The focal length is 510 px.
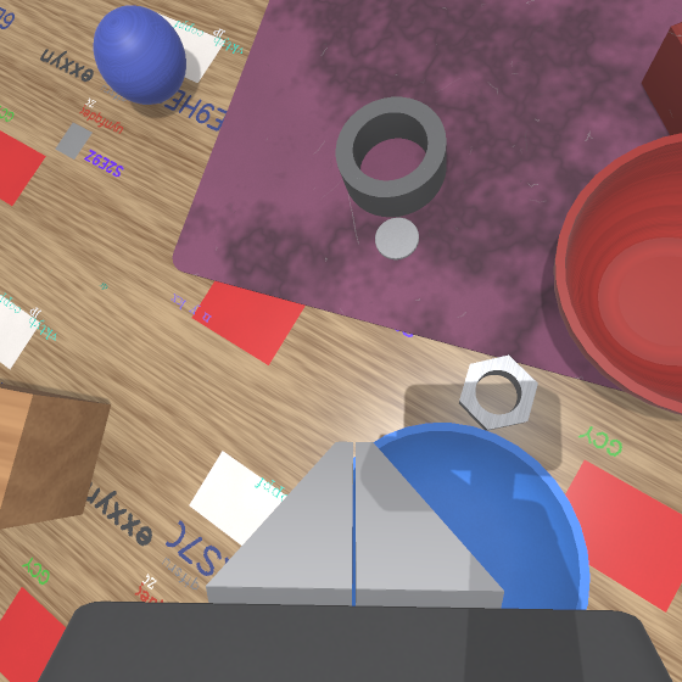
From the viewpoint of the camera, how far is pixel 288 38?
0.855ft

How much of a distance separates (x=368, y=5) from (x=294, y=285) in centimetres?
14.9

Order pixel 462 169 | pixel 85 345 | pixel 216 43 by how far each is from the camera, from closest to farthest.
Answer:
pixel 462 169
pixel 85 345
pixel 216 43

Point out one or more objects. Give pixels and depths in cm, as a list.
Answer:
- coin [397,238]: 22.4 cm
- ball [139,55]: 23.3 cm
- nut [514,378]: 19.4 cm

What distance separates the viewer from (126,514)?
0.23 metres

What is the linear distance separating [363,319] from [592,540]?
122mm

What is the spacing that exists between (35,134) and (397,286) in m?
0.23

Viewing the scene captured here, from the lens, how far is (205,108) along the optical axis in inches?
10.38

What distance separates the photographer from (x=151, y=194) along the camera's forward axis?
260 mm

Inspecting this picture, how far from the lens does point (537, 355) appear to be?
0.20 m

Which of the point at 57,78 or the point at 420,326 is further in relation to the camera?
the point at 57,78

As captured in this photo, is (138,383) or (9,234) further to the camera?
(9,234)

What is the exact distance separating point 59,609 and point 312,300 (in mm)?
177

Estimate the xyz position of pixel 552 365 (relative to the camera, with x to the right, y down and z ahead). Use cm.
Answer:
(8.4, 1.0, 20.2)

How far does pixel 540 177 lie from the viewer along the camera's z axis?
0.22 meters

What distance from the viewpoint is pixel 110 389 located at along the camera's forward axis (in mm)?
241

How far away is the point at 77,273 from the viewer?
259 millimetres

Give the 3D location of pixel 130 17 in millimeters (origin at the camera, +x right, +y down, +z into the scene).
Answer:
(-96, -147, 231)
